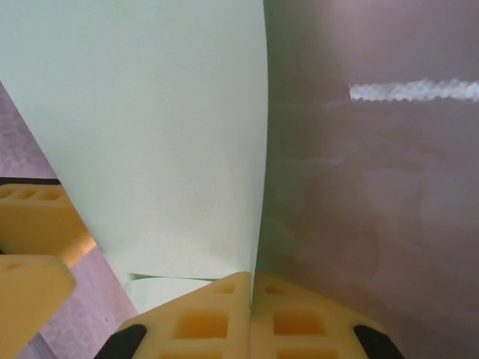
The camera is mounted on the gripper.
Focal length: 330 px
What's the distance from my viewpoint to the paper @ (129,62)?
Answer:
8.1 centimetres.
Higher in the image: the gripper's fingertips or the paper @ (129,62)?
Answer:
The paper @ (129,62).
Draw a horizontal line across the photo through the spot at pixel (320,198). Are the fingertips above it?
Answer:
No.
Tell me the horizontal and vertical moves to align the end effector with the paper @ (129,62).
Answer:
3.0 centimetres left, then 6.0 centimetres up.
